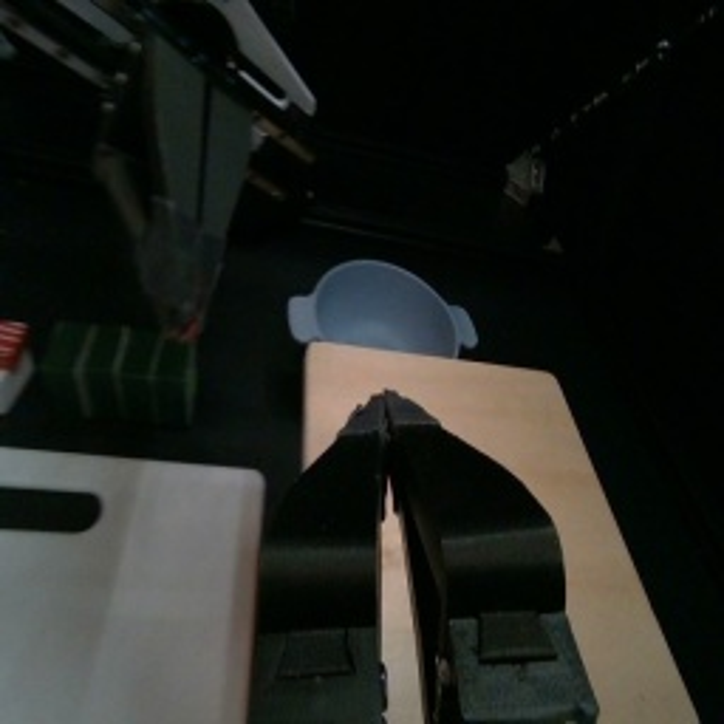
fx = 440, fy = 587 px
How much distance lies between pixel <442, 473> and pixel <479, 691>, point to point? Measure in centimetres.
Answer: roughly 3.3 cm
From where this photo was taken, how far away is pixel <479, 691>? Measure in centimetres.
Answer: roughly 6.5 cm
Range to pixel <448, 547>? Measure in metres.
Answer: roughly 0.075 m
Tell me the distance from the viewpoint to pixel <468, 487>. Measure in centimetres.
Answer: roughly 8.6 cm
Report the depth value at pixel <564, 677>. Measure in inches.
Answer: roughly 2.6 in
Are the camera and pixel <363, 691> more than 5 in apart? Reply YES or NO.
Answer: NO
